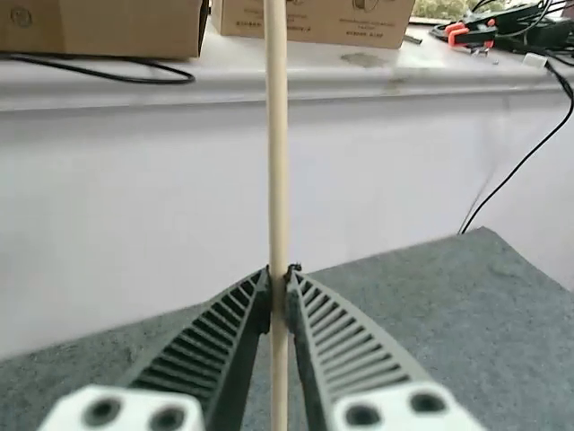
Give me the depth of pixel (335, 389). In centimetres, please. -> Somewhere near 8.2cm.
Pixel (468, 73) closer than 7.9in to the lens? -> No.
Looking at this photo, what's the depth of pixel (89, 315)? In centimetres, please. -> Roughly 39.0cm.
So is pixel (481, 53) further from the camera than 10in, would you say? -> Yes.
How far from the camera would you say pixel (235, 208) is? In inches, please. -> Its depth is about 15.7in.
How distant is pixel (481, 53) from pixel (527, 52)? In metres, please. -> Around 0.070m.
